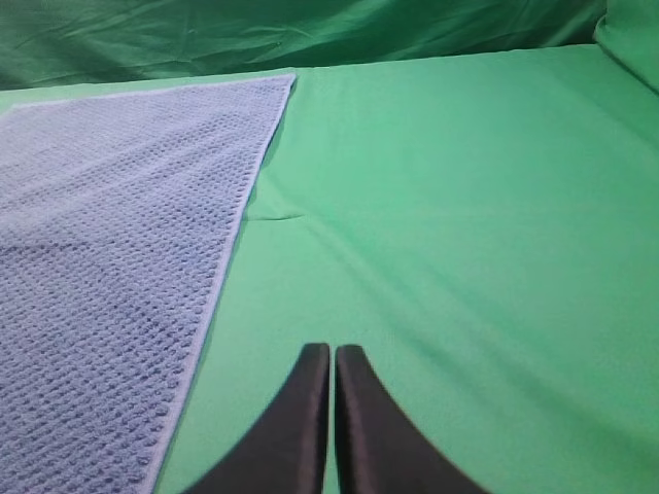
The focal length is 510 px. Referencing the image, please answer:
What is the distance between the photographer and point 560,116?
480 millimetres

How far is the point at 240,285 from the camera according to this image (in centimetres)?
34.9

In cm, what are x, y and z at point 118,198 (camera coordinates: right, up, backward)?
(-18.8, 3.3, -46.0)

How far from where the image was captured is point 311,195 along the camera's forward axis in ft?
1.414

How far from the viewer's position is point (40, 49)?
777 millimetres

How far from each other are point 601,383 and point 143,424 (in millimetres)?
235

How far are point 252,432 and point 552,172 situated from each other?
38.8 cm

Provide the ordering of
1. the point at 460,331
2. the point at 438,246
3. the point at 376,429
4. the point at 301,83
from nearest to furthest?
the point at 376,429 < the point at 460,331 < the point at 438,246 < the point at 301,83

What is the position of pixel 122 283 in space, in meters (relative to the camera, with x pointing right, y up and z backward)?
(-0.146, -0.034, -0.362)

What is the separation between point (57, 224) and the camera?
43.2 cm

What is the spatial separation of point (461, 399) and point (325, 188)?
0.226 m

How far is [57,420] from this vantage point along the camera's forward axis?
0.279m

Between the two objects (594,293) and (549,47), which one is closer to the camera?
(594,293)

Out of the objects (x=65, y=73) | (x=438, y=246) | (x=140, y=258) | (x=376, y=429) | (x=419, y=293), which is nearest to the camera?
(x=376, y=429)

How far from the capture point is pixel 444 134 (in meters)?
0.485

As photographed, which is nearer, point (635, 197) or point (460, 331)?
point (460, 331)

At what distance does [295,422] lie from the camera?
0.275 ft

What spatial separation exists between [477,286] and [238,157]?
270 mm

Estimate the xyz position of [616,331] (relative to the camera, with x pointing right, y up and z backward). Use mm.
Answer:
(156, -52, -278)

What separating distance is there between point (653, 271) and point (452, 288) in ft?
0.391

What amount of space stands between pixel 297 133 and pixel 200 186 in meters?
0.126

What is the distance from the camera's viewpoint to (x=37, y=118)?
66.2 centimetres

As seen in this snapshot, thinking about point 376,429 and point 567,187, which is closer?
point 376,429
